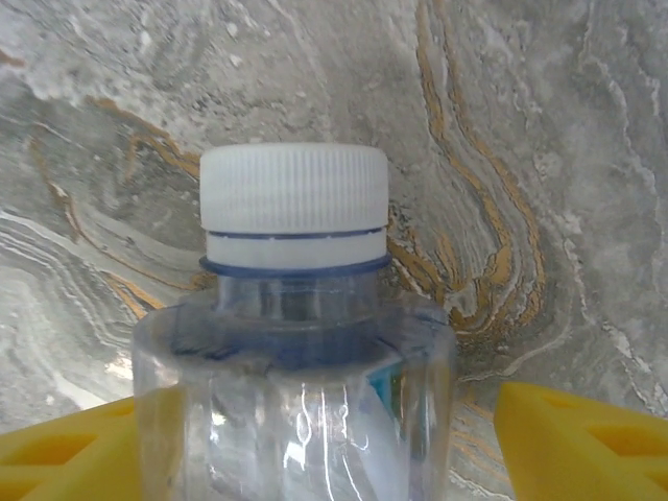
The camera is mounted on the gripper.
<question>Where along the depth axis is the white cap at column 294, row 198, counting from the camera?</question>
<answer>2.8 inches</answer>
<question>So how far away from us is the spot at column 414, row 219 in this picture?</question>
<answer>3.9 inches</answer>
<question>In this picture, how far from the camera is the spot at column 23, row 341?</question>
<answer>4.2 inches</answer>
